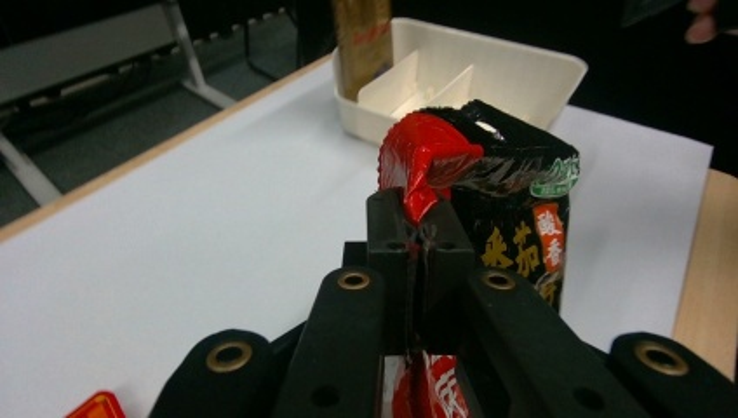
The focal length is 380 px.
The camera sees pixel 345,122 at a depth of 43.1 cm.
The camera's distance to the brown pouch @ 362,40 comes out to 39.6 cm.
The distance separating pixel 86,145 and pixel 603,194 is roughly 181.0 cm.
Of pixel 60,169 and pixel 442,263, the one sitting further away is pixel 60,169.
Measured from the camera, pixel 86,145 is 151.9 cm away.
